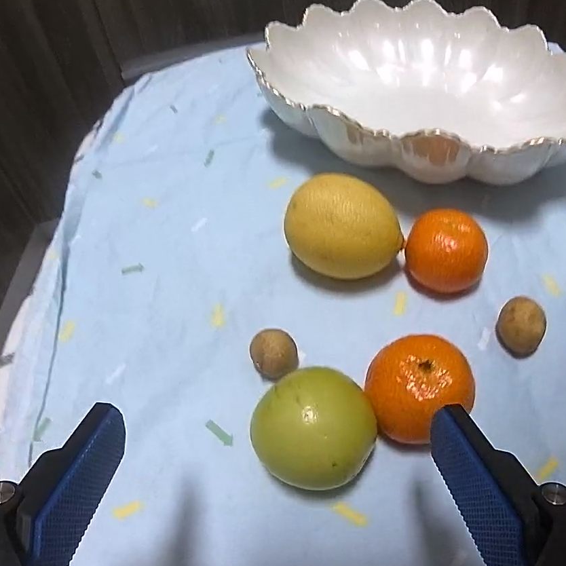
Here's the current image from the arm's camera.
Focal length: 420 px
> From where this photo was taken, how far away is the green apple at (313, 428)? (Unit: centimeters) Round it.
14 cm
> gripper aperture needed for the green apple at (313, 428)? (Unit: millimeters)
46 mm
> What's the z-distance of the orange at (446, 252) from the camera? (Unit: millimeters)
195 mm
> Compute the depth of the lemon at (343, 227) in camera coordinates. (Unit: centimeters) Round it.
19 cm
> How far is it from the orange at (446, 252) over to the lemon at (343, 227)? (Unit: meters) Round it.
0.05 m
